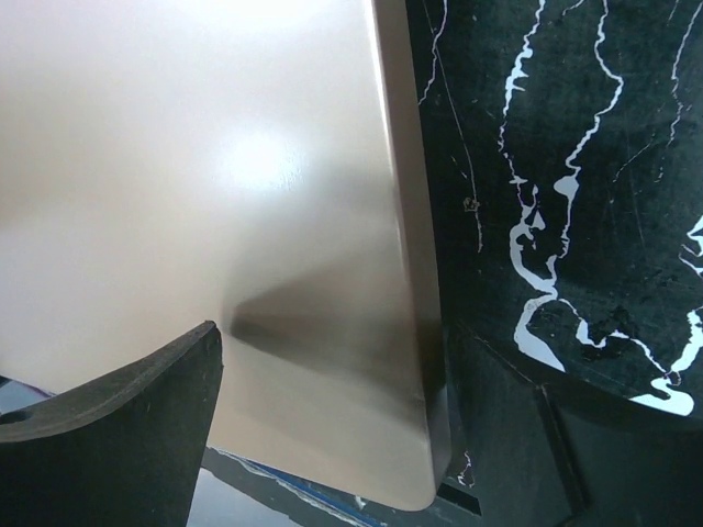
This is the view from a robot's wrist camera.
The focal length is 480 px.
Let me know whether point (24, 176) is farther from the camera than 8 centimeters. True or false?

true

